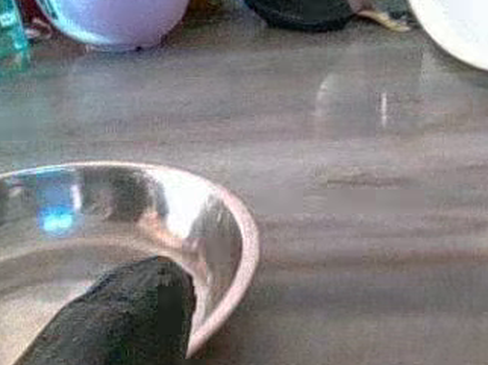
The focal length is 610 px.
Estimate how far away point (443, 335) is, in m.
0.195
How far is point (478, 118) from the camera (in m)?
0.353
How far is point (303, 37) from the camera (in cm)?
52.4
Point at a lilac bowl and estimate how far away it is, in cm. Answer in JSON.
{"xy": [117, 5], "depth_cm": 49.4}
